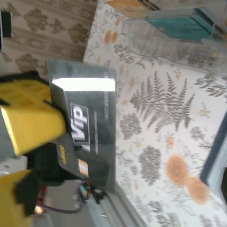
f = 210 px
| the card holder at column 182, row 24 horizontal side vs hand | Right |
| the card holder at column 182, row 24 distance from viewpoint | 23.1 centimeters |
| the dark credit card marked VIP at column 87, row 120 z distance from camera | 12.7 centimeters |
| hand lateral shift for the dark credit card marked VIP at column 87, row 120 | 2.6 centimeters to the left |
